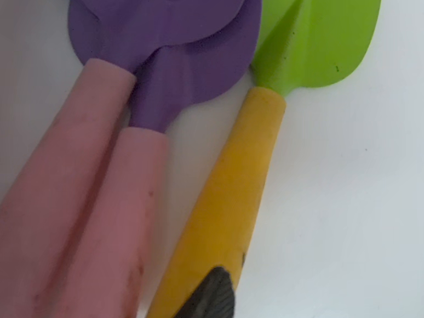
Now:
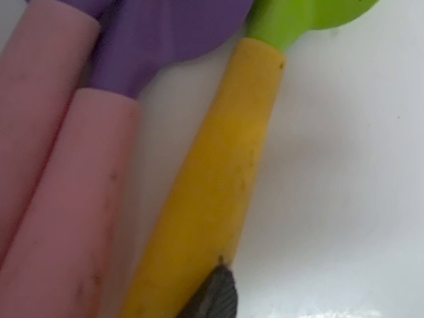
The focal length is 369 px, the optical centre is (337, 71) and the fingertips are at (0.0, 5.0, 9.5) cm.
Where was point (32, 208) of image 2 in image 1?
[93, 216]
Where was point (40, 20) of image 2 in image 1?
[93, 76]
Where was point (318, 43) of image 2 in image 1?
[308, 95]
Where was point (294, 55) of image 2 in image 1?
[291, 103]
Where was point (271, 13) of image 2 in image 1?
[279, 71]
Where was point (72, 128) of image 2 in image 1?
[119, 156]
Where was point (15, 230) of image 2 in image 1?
[78, 233]
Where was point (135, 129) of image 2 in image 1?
[165, 157]
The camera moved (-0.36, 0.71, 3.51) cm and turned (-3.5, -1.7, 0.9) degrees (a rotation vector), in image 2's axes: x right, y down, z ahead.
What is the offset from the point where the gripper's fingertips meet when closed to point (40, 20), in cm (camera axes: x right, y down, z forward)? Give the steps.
Same point in image 1: (93, 76)
Lens distortion: small
Corrected for the turn = (93, 76) rotated by (3.5, 1.7, -0.9) degrees = (108, 57)
Disparity in x = 108 − 40 = 68 px
Pixels from centre = 108 − 337 = -229 px
Depth = (focal length × move right − pixels from centre × move ahead) / disparity = (369 × (-0.36) − (-229) × 3.51) / 68 = (-132.84 − (-803.79)) / 68 = 670.95 / 68 = 9.9 cm
Right of the camera = (x − centre x) × depth / focal length = (40 − 337) × 9.9 / 369 = -8.0 cm
Down from the camera = (y − centre y) × depth / focal length = (20 − 71) × 9.9 / 369 = -1.4 cm
Offset = (right, down, depth) − fingertips = (-8.0, -1.4, 9.9) − (0.0, 5.0, 9.5) = (-8.0, -6.4, 0.4) cm
If I closed now, would that point be between the fingertips? no
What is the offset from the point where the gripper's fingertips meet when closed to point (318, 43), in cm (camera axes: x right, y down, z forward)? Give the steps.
Same point in image 1: (308, 95)
Lens distortion: small, but non-square pixels can throw off triangulation
Depth ≈ 13.2 cm
Right of the camera = (x − centre x) × depth / focal length = (318 − 337) × 13.2 / 369 = -0.7 cm
Down from the camera = (y − centre y) × depth / focal length = (43 − 71) × 13.2 / 369 = -1.0 cm
Offset = (right, down, depth) − fingertips = (-0.7, -1.0, 13.2) − (0.0, 5.0, 9.5) = (-0.7, -6.0, 3.7) cm
If I closed now, would that point be between the fingertips? no
